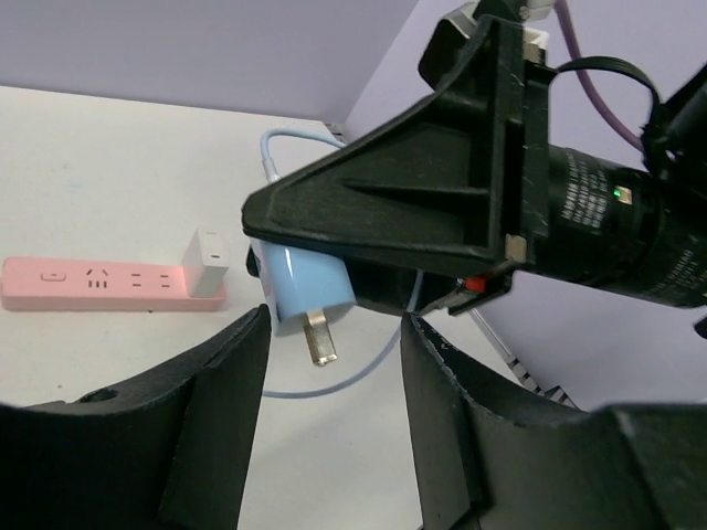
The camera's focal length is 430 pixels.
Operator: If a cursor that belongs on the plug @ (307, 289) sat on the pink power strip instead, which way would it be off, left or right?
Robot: Left
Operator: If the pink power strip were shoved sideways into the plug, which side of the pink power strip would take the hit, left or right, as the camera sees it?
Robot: Right
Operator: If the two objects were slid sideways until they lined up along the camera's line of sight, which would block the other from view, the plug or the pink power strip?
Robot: The plug
